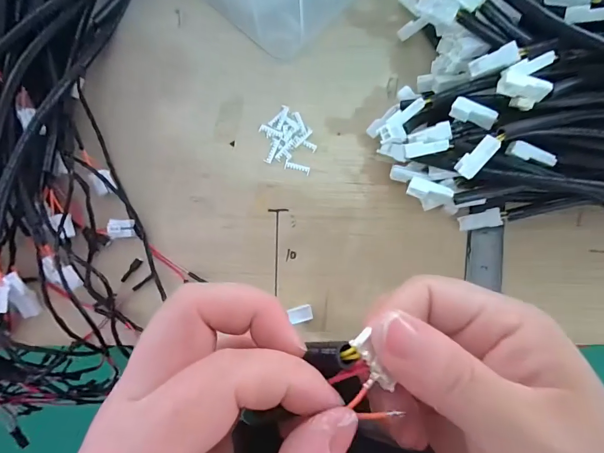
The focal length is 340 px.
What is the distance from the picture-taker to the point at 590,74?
228 mm

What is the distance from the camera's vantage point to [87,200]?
0.269 meters

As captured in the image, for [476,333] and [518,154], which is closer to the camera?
[476,333]

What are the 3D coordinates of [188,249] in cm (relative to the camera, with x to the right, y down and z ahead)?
(-8.8, 1.8, 26.6)

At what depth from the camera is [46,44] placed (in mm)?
272

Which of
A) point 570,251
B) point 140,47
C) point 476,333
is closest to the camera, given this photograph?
point 476,333

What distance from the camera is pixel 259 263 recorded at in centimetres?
26.6

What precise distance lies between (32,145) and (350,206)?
9.73 inches

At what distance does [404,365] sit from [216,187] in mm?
211

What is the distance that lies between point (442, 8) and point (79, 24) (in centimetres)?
28.5

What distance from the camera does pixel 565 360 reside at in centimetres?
10.8

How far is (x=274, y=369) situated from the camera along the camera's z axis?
10.0 cm

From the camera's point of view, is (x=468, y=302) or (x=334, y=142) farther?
(x=334, y=142)

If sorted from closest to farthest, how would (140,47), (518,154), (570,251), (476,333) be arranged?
(476,333)
(518,154)
(570,251)
(140,47)

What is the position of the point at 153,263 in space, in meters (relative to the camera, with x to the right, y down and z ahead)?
(-0.116, 0.029, 0.267)

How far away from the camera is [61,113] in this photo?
10.70 inches

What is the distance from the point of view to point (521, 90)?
21.1 cm

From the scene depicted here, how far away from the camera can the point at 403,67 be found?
0.964 ft

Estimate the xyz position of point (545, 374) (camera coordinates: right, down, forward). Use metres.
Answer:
(0.077, 0.047, 0.109)

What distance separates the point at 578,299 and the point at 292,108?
26.6 cm

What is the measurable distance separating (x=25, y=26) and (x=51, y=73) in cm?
3.8

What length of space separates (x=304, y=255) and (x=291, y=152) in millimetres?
84

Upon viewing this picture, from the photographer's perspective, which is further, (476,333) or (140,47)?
(140,47)
